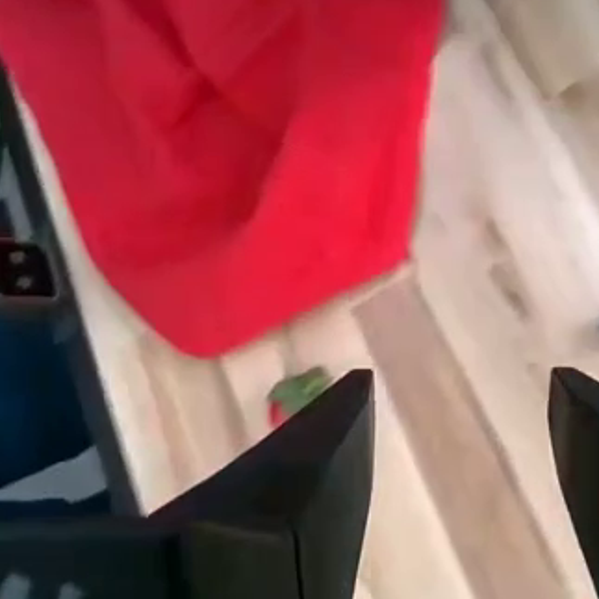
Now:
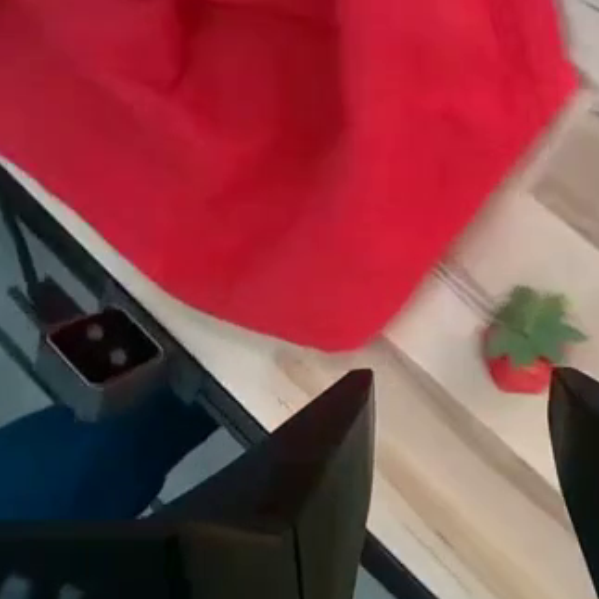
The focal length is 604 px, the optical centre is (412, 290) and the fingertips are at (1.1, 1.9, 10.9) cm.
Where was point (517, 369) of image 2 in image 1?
[283, 413]
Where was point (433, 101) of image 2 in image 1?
[313, 228]
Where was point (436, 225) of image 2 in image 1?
[284, 302]
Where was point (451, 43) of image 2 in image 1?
[338, 202]
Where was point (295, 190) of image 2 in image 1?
[214, 234]
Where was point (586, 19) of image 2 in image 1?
[428, 226]
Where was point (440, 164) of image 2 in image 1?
[301, 266]
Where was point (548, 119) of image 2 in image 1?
[380, 273]
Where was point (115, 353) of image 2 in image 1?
[23, 279]
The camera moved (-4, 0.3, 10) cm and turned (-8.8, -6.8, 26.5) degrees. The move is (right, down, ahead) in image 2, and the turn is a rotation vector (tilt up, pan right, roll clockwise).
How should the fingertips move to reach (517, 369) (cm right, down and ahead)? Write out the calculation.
Match in image 1: (283, 413)
Lens distortion: small
With the camera's turn undone = (283, 413) rotated by (8.8, 6.8, -26.5) degrees = (401, 347)
Disparity in x = 401 - 517 = -116 px
Pixels from centre = 401 - 412 = -11 px
Depth = (focal length * move right - pixels from centre * move ahead) / disparity = (604 * (-4) - (-11) * 10) / (-116) = (-2416 - (-110)) / (-116) = -2306 / (-116) = 19.9 cm
Right of the camera = (x - centre x) * depth / focal length = (517 - 412) * 19.9 / 604 = 3.5 cm
Down from the camera = (y - centre y) * depth / focal length = (369 - 290) * 19.9 / 604 = 2.6 cm
From the fingertips = (right, down, depth) - fingertips = (3.5, 2.6, 19.9) - (1.1, 1.9, 10.9) = (2.4, 0.7, 9.0) cm
Would closing now pinch that exact spot? no
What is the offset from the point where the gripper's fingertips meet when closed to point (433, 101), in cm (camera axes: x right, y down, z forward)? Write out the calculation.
Match in image 1: (313, 228)
Lens distortion: small
With the camera's turn undone = (313, 228) rotated by (8.8, 6.8, -26.5) degrees = (343, 172)
Disparity in x = 343 - 433 = -90 px
Pixels from centre = 343 - 412 = -69 px
Depth = (focal length * move right - pixels from centre * move ahead) / disparity = (604 * (-4) - (-69) * 10) / (-90) = (-2416 - (-690)) / (-90) = -1726 / (-90) = 19.2 cm
Right of the camera = (x - centre x) * depth / focal length = (433 - 412) * 19.2 / 604 = 0.7 cm
Down from the camera = (y - centre y) * depth / focal length = (101 - 290) * 19.2 / 604 = -6.0 cm
From the fingertips = (right, down, depth) - fingertips = (0.7, -6.0, 19.2) - (1.1, 1.9, 10.9) = (-0.4, -7.9, 8.3) cm
Would closing now pinch that exact spot? no
